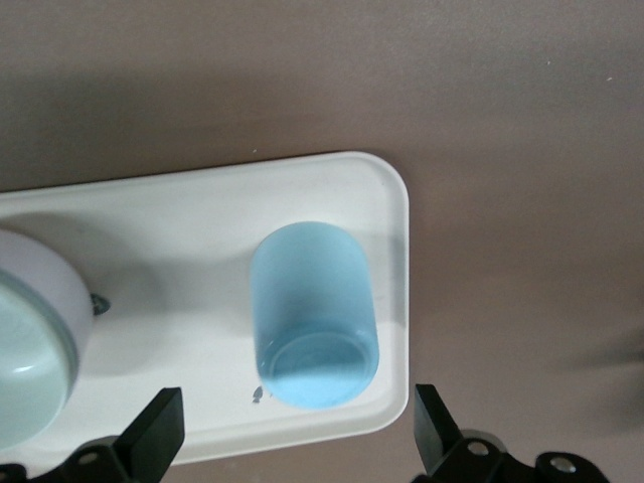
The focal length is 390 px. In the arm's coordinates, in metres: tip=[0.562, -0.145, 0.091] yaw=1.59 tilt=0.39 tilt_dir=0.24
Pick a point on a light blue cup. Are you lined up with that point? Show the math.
Light blue cup: pixel (316, 339)
Going straight down, the gripper lands at: (299, 378)
Error right in the image ≈ 0.008 m
Error up in the image ≈ 0.020 m
Image right, in the arm's axes = (cos(yaw), sin(yaw)) = (cos(1.59), sin(1.59)) = (-0.019, 1.000)
Image up, in the arm's axes = (-sin(yaw), cos(yaw)) = (-1.000, -0.019)
Move = error right * image right + error up * image up = 0.008 * (-0.019, 1.000) + 0.020 * (-1.000, -0.019) = (-0.020, 0.008) m
Goal = tip + move = (0.562, -0.145) + (-0.020, 0.008) = (0.542, -0.137) m
Distance to move = sqrt((-0.020)^2 + 0.008^2) = 0.022 m
Lined up (within 0.02 m)? 0.022 >= 0.02, so no
